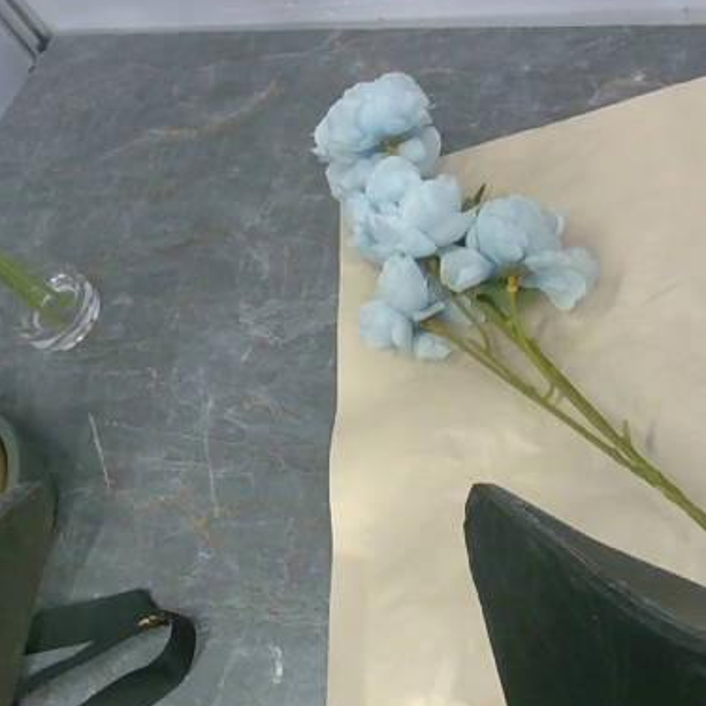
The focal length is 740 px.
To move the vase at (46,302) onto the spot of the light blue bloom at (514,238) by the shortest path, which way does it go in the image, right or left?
right
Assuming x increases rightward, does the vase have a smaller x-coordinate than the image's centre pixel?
yes
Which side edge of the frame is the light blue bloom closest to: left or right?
right
